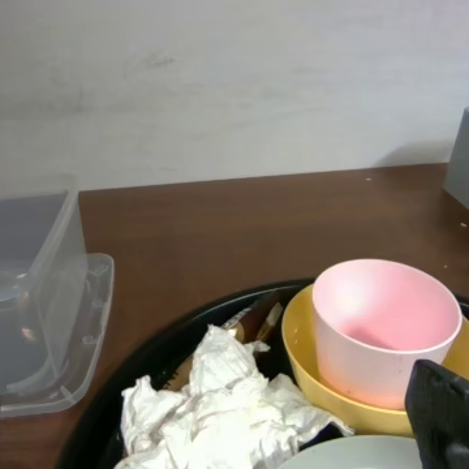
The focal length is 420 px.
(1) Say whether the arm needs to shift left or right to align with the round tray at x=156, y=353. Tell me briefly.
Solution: The answer is left.
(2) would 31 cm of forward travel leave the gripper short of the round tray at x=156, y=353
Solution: No
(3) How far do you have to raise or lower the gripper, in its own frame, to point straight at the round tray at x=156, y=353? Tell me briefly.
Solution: Move the gripper 14.7 cm down.
